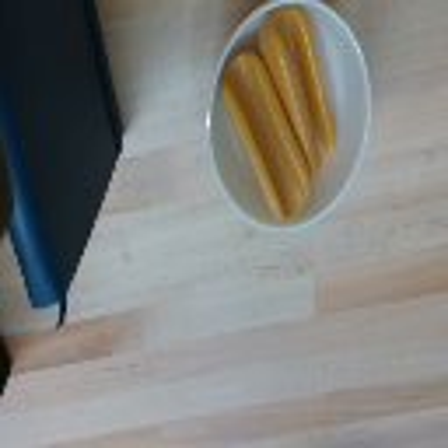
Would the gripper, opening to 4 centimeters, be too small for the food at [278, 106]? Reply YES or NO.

YES

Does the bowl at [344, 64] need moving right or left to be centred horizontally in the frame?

left

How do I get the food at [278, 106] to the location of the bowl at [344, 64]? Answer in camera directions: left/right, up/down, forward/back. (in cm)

right 4.8 centimeters, up 2.4 centimeters, forward 1.2 centimeters

